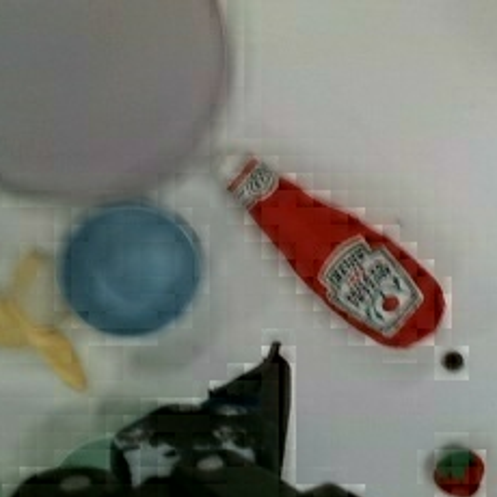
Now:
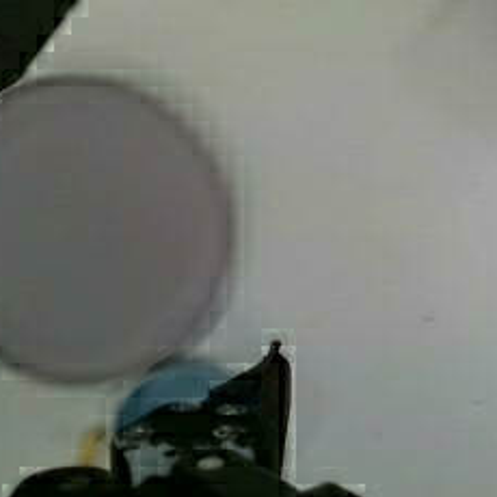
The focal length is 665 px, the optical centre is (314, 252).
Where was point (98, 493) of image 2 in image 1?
on the gripper
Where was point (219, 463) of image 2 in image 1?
on the gripper
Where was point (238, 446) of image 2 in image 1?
on the gripper
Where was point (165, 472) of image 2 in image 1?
on the gripper
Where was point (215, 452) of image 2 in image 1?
on the gripper
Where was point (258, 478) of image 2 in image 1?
on the gripper
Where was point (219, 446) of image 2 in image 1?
on the gripper
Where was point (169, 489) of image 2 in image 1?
on the gripper
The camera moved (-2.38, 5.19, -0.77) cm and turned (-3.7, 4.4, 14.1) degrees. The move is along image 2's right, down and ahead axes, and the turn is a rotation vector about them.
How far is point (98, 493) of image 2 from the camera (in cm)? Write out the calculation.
In image 1: it moves with the camera, so can't triangulate
Depth ≈ 9.1 cm
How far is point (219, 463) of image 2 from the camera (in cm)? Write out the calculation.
In image 1: it moves with the camera, so can't triangulate
Depth ≈ 9.9 cm
